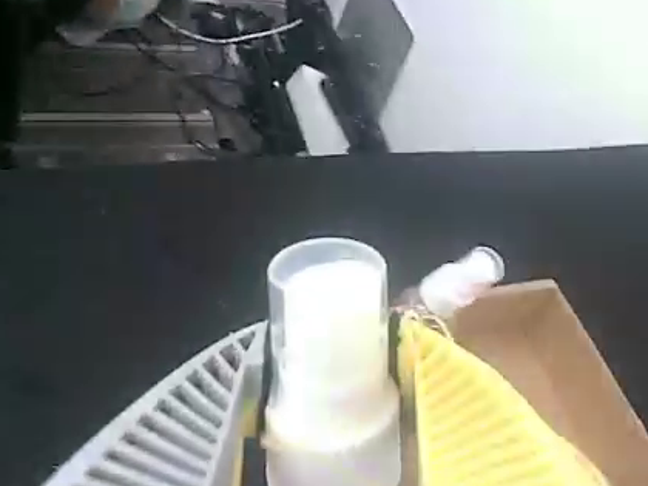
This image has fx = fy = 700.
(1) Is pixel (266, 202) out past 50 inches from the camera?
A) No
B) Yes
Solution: A
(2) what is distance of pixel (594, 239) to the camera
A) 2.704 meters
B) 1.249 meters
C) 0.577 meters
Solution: C
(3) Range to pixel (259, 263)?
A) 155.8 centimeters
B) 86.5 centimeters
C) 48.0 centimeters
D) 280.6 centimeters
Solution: C
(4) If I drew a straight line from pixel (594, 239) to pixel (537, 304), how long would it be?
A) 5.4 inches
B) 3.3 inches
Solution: A
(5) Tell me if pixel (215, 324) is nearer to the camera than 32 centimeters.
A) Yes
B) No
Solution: B
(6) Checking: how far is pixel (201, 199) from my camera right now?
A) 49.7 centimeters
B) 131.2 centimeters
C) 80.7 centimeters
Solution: A
